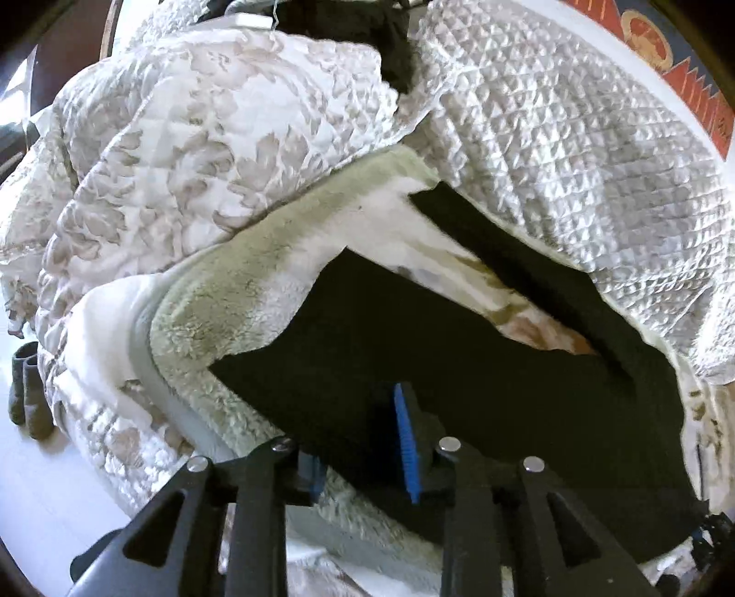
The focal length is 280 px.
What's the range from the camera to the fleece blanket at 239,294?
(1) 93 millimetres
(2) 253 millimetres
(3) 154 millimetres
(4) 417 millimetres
3

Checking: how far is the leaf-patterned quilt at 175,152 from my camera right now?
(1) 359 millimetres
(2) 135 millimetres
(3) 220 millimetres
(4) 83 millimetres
2

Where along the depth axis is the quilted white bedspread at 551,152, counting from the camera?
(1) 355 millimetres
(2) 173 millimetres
1

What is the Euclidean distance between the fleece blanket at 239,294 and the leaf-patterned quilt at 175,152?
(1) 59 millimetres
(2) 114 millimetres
2

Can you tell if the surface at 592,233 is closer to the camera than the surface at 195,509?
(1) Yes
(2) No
2

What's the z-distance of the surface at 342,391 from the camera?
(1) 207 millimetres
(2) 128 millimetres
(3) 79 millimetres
2

